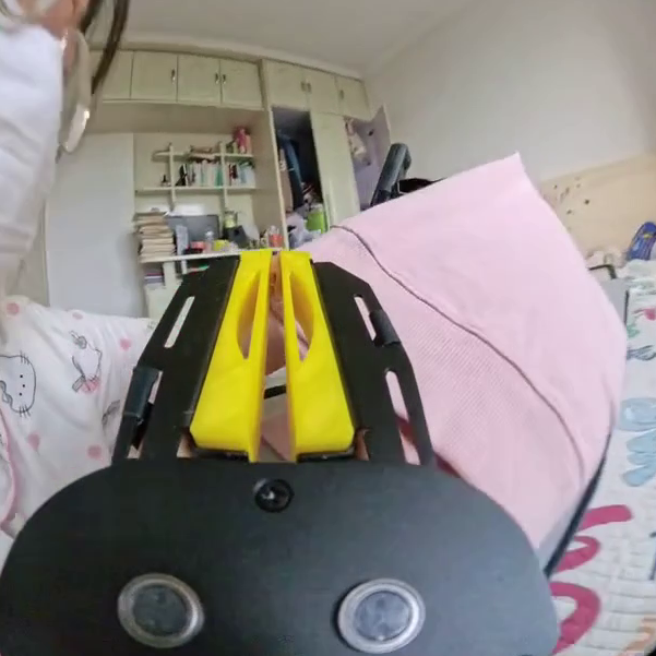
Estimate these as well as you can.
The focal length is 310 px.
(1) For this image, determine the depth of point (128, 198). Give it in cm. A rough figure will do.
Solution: About 268 cm
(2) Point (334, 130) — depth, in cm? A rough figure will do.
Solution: About 320 cm
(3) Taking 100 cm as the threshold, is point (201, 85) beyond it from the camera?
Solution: Yep
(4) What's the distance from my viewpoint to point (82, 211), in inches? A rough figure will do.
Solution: About 96 in
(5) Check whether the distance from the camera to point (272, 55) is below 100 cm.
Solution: Nope
